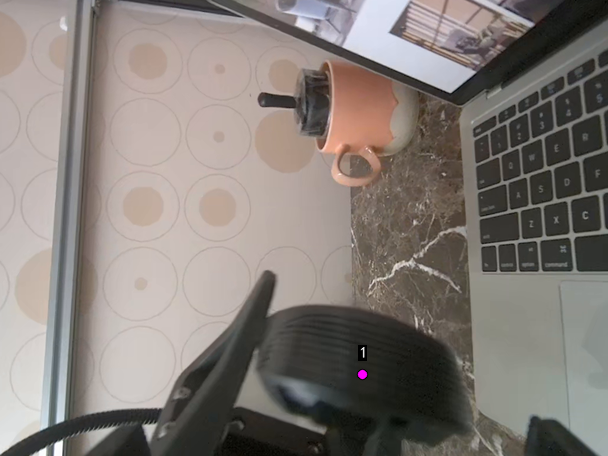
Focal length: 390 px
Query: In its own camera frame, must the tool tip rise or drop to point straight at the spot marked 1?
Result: Up
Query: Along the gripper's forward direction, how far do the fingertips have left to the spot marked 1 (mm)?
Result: Approx. 6 mm
